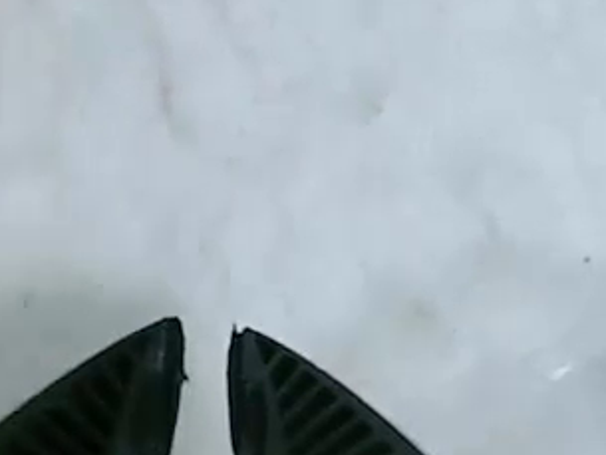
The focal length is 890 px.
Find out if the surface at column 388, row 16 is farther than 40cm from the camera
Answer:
No.
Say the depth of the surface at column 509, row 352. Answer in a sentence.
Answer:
The surface at column 509, row 352 sits about 16.5cm away.
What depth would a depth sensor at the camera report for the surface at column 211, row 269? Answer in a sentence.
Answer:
The surface at column 211, row 269 sits about 15.7cm away.
